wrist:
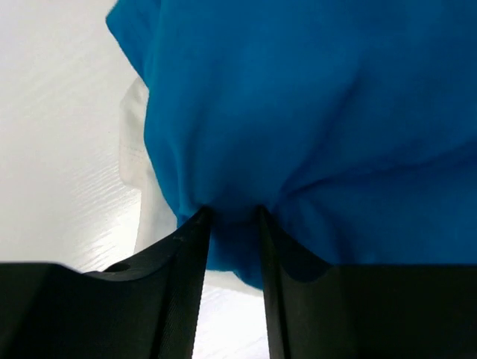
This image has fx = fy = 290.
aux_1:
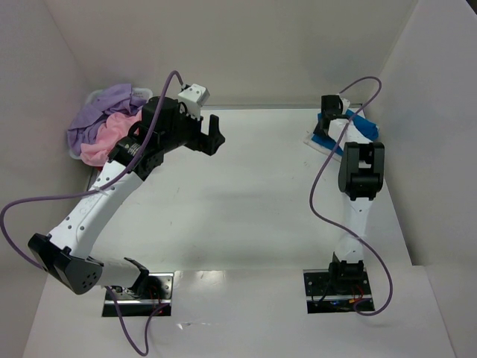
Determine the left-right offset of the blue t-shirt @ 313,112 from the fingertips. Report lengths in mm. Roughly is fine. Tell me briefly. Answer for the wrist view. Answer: Roughly 34 mm to the right for the blue t-shirt @ 313,112.
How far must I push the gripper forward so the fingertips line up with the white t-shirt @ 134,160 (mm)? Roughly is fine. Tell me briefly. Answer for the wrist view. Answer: Roughly 41 mm.
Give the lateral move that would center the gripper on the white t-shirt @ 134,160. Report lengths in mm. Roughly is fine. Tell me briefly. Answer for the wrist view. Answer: Around 62 mm to the left.
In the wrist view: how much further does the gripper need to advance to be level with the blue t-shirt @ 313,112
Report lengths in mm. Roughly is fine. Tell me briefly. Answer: Around 17 mm to go.
